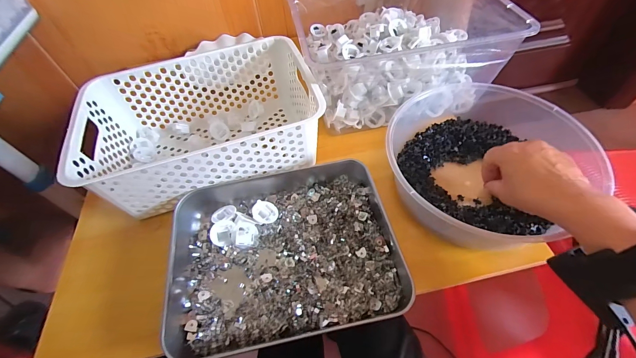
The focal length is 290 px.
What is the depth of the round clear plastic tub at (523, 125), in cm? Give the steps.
Edges: (391, 168), (613, 169)
True span ≈ 30.1 cm
Span in the image = √((613 - 391)² + (169 - 168)²) = 222 px
Depth = focal length × true span / span in the image = 290 × 30.1 / 222 = 39.3 cm
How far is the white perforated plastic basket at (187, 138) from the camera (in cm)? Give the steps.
Edges: (56, 179), (324, 96)
True span ≈ 40.8 cm
Span in the image = √((324 - 56)² + (179 - 96)²) = 281 px
Depth = focal length × true span / span in the image = 290 × 40.8 / 281 = 42.1 cm
